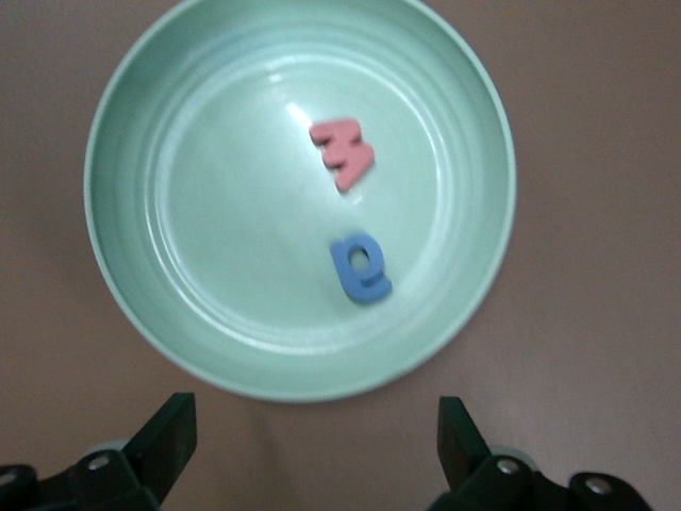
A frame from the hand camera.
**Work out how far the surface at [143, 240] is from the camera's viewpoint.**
20.4cm

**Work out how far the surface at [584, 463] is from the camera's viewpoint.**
20.5cm

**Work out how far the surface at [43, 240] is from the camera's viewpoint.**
22.1cm

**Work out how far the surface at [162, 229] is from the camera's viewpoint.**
20.8cm

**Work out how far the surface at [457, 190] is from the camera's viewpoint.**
20.1cm

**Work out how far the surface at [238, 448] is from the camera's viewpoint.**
21.3cm

